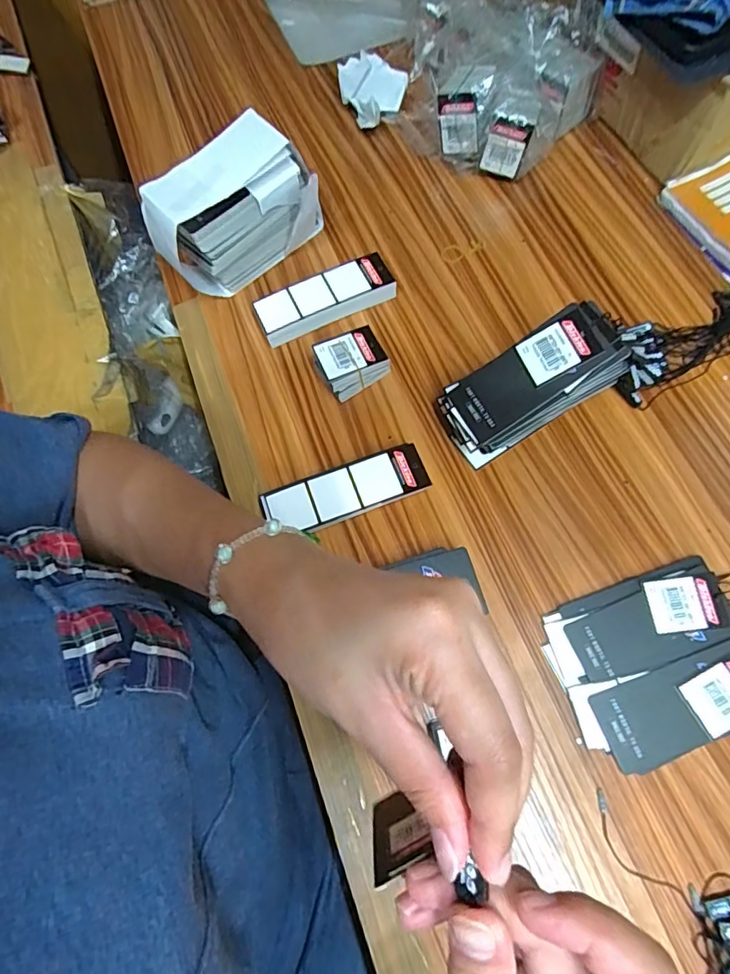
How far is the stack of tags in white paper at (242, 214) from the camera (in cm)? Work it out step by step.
Opposite edges: (158, 254), (299, 153)
Real span ≈ 14.7 cm
Span in the image = √((299 − 158)² + (254 − 153)²) = 173 px
Focal length ≈ 520 px
Depth = focal length × real span ÷ span in the image = 520 × 14.7 ÷ 173 = 44.2 cm
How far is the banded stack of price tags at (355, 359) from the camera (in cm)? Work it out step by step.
Opposite edges: (322, 378), (379, 342)
Real span ≈ 5.5 cm
Span in the image = √((379 − 322)² + (378 − 342)²) = 67 px
Depth = focal length × real span ÷ span in the image = 520 × 5.5 ÷ 67 = 42.7 cm
